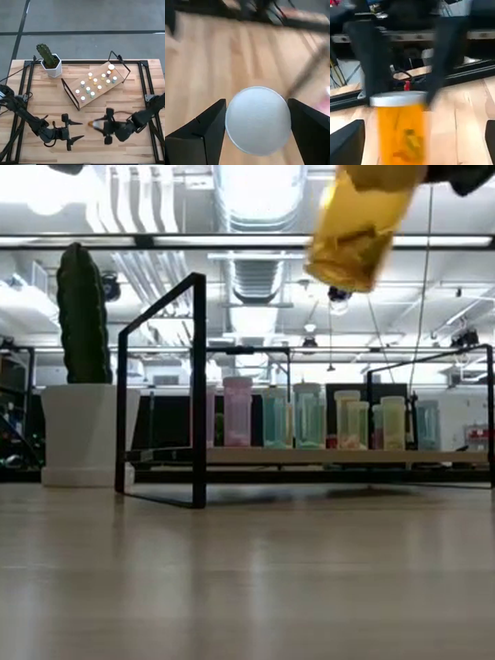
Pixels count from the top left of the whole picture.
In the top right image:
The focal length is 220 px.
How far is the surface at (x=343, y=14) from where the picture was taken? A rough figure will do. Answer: 0.22 m
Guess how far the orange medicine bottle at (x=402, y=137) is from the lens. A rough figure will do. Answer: 0.18 m
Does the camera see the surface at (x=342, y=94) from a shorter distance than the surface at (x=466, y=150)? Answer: no
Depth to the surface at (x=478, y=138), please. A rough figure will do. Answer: 0.38 m
